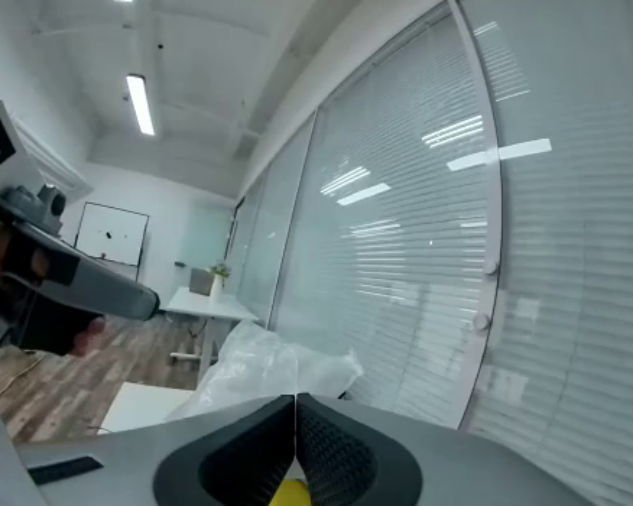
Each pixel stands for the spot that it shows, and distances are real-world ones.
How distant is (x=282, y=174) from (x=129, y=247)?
302.0 centimetres

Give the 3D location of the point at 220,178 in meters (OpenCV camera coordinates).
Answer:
(-1.811, -1.464, 3.919)

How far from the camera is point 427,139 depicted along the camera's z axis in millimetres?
600

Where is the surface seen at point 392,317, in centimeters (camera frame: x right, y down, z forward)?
(20.1, 16.5, 53.9)

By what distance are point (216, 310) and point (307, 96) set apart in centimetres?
193.3

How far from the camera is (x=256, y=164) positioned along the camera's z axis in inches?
119.52

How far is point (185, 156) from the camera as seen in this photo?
358.1 centimetres

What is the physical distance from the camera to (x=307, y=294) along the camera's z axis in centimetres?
94.9

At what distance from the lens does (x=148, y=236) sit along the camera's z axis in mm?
3218

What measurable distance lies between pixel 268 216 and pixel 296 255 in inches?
33.85

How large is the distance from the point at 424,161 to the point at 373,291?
0.409 m

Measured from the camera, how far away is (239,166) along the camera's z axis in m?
4.085

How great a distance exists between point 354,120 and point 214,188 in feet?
11.778

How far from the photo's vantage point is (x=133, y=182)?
311.2 centimetres

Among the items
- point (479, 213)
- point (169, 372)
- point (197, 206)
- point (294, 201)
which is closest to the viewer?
point (479, 213)

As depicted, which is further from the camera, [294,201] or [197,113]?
[197,113]

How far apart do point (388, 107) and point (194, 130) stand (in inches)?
151.38

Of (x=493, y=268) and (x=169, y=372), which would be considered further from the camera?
(x=169, y=372)

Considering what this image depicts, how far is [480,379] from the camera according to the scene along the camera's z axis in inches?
12.24

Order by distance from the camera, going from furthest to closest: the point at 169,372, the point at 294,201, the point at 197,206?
the point at 197,206
the point at 169,372
the point at 294,201

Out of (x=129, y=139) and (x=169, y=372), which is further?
(x=129, y=139)

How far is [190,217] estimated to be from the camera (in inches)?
142.44

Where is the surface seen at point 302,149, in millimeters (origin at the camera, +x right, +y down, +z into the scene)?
(-93, -749, 1528)
